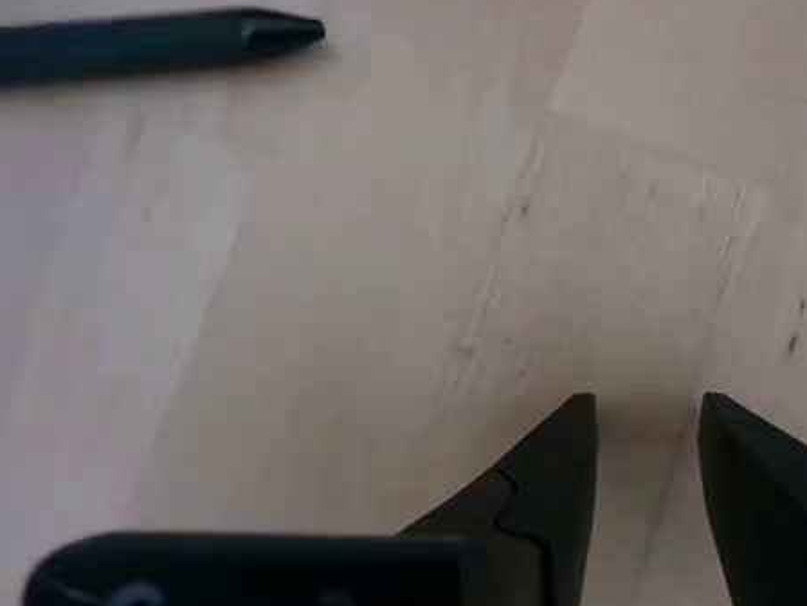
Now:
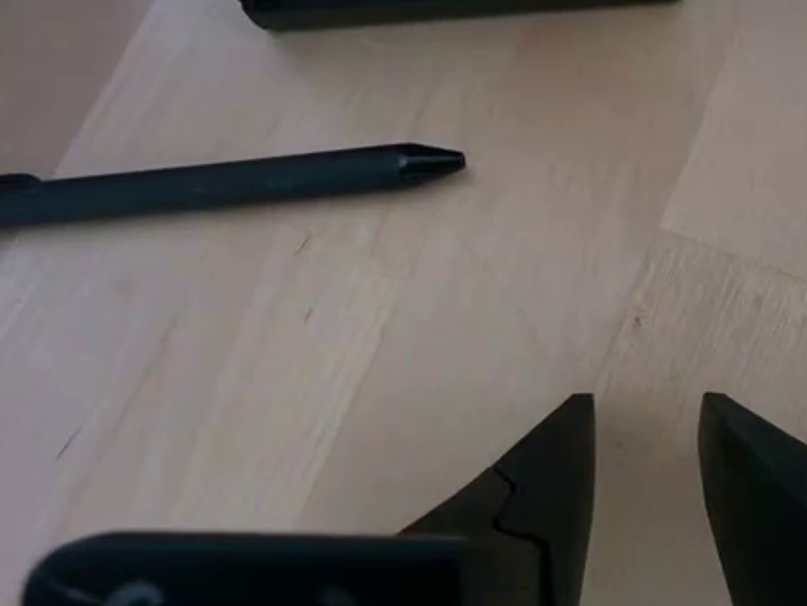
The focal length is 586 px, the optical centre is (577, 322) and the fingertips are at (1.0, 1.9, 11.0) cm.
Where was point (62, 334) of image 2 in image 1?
out of view
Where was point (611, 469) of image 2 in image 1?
[500, 368]
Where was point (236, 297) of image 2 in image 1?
[58, 193]
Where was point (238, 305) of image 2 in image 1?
[61, 202]
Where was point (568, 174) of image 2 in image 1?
[445, 48]
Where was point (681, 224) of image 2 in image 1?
[573, 105]
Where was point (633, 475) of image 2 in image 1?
[523, 373]
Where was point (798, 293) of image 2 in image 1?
[695, 178]
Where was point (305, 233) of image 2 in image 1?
[137, 116]
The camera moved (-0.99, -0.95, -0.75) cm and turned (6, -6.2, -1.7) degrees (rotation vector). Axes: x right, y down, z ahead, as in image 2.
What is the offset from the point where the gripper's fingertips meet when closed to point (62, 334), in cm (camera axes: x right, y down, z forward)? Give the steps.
In image 1: out of view, so can't triangulate
Depth: about 13.0 cm
Right of the camera: about -11.6 cm
Down from the camera: about 0.3 cm
From the fingertips = (right, down, depth) - fingertips = (-11.6, 0.3, 13.0) - (1.0, 1.9, 11.0) = (-12.6, -1.6, 2.0) cm
Between the fingers? no
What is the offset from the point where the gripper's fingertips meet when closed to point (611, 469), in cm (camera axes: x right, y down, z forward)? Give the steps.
In image 1: (500, 368)
Lens distortion: small
Corrected for the turn = (500, 368) rotated by (-6, 6.2, 1.7) degrees = (561, 428)
Parallax in x = 561 - 611 = -50 px
Pixels from centre = 561 - 577 = -16 px
Depth = (focal length * move right - pixels from centre * move ahead) / parallax = (586 * (-0.99) - (-16) * (-0.75)) / (-50) = (-580.14 - 12) / (-50) = -592.14 / (-50) = 11.8 cm
Right of the camera = (x - centre x) * depth / focal length = (611 - 577) * 11.8 / 586 = 0.7 cm
Down from the camera = (y - centre y) * depth / focal length = (469 - 322) * 11.8 / 586 = 3.0 cm
From the fingertips = (right, down, depth) - fingertips = (0.7, 3.0, 11.8) - (1.0, 1.9, 11.0) = (-0.3, 1.1, 0.8) cm
Between the fingers? maybe
